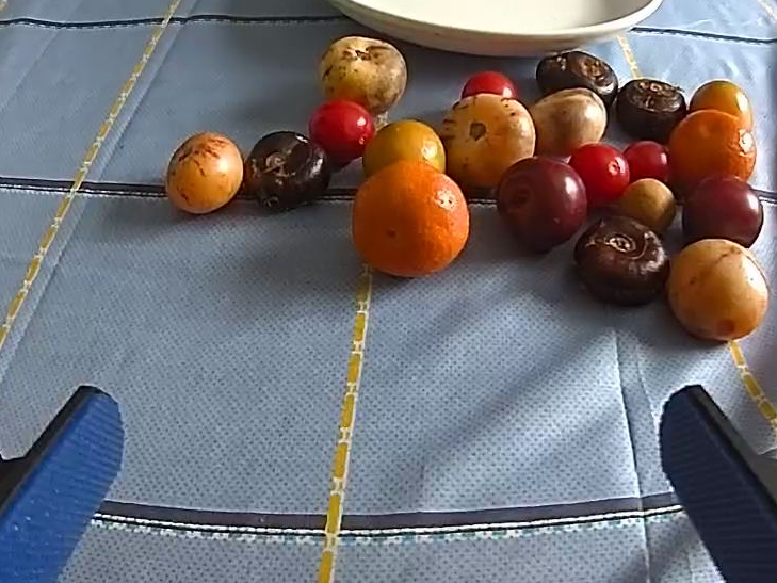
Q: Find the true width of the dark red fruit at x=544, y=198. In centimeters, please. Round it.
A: Something like 4 centimeters.
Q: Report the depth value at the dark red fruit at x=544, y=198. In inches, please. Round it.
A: Estimated at 11 inches.
